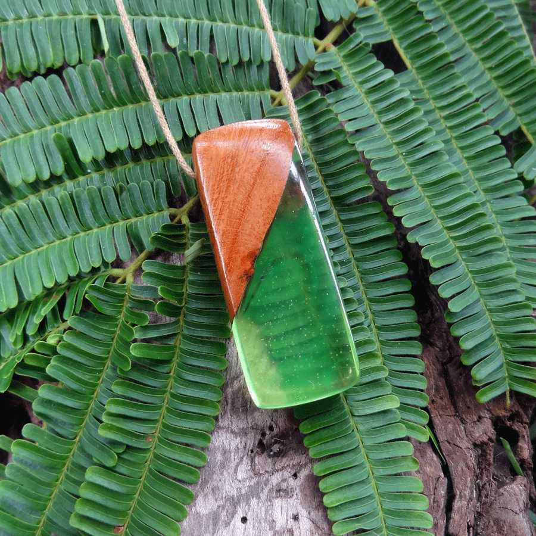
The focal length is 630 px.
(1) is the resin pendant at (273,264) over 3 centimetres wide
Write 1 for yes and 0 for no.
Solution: 0
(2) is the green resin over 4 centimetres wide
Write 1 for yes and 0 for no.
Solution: 0
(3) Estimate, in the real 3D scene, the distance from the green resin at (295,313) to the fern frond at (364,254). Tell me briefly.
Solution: Roughly 1.8 centimetres in a straight line.
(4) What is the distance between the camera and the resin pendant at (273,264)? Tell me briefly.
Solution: It's roughly 11.0 centimetres from the lens.
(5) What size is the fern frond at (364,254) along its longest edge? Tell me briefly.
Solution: 6.7 centimetres or so.
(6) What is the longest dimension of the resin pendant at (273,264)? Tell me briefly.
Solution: It's about 5.0 centimetres long.
